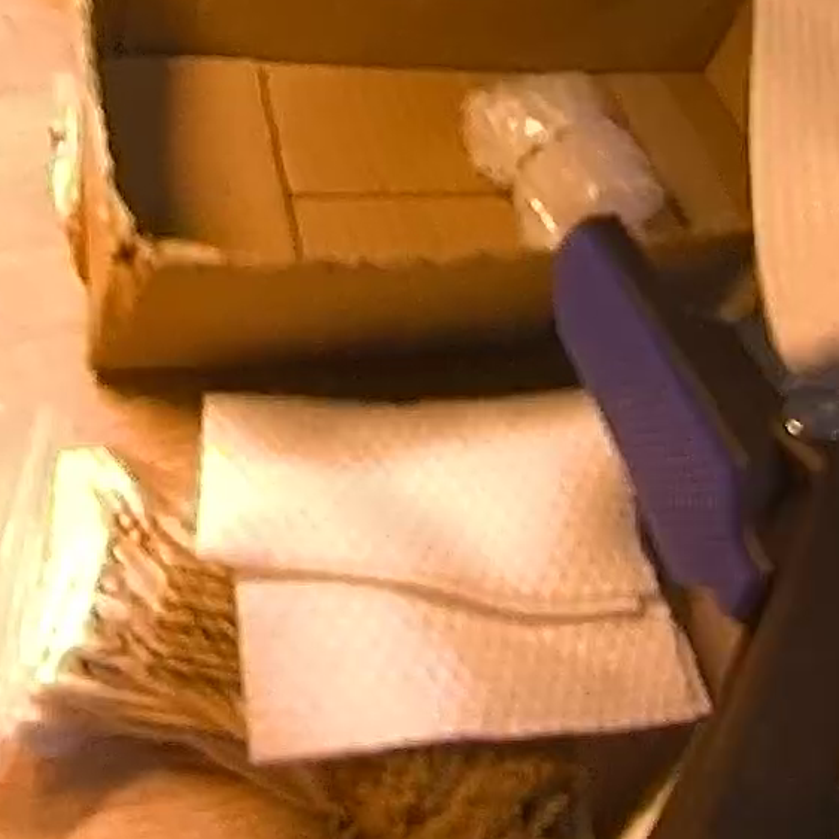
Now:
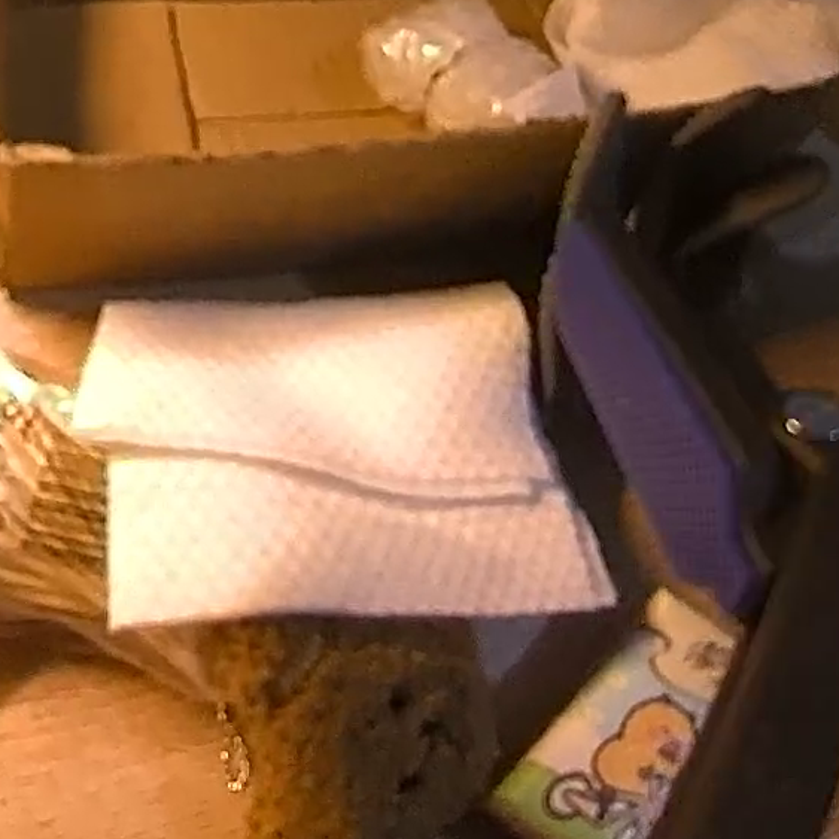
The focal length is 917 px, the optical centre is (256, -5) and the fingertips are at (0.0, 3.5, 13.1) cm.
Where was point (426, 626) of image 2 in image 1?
[556, 743]
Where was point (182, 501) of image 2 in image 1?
[318, 626]
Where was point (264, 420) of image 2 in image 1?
[393, 539]
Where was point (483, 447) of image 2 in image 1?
[598, 563]
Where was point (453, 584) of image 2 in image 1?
[576, 700]
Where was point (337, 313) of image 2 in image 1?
[448, 417]
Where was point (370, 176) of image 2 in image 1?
[489, 276]
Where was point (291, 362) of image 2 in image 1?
[407, 472]
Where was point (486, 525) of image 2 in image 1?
[597, 639]
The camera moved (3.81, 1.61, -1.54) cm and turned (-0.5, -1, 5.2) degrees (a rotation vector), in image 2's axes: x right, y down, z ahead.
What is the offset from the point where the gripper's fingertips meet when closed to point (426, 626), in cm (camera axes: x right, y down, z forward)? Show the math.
Same point in image 1: (556, 743)
Lens distortion: too large to triangulate
Depth ≈ 13.8 cm
Right of the camera ≈ 3.2 cm
Down from the camera ≈ 11.7 cm
From the fingertips = (right, down, depth) − fingertips = (3.2, 11.7, 13.8) − (0.0, 3.5, 13.1) = (3.2, 8.2, 0.7) cm
Would the fingertips close on that exact spot? no
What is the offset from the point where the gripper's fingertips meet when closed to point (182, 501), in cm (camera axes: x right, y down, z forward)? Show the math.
Same point in image 1: (318, 626)
Lens distortion: too large to triangulate
Depth ≈ 15.2 cm
Right of the camera ≈ -1.4 cm
Down from the camera ≈ 9.4 cm
From the fingertips = (right, down, depth) − fingertips = (-1.4, 9.4, 15.2) − (0.0, 3.5, 13.1) = (-1.4, 5.9, 2.1) cm
Would the fingertips close on that exact spot? no
